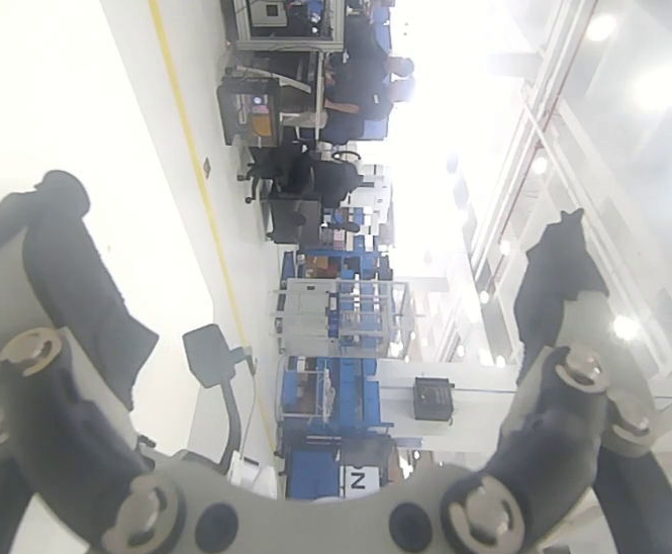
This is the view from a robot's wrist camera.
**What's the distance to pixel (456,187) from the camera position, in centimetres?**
approx. 717.4 centimetres

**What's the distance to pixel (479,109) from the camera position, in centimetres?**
approx. 636.8 centimetres

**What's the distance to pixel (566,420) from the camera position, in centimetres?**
approx. 8.7 centimetres

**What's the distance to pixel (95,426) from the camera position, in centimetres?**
approx. 8.4 centimetres

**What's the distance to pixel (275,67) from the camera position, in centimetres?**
approx. 326.9 centimetres

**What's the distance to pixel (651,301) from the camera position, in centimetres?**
approx. 489.3 centimetres

